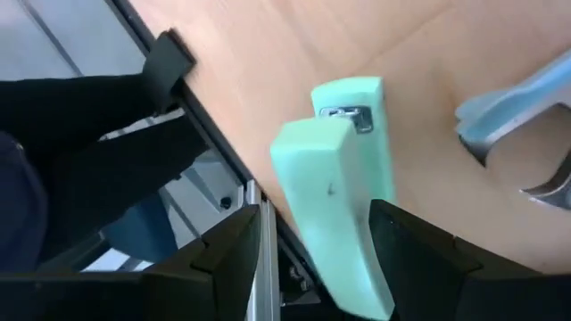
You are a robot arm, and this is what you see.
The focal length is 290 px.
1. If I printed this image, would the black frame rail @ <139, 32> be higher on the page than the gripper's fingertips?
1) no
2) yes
2
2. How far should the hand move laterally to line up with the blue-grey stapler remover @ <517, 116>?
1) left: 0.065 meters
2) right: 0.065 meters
2
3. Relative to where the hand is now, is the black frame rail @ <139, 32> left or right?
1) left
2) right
1
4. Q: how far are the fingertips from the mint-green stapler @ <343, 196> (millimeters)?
13 millimeters
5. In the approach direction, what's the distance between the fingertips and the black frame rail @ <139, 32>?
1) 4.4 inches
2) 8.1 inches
1
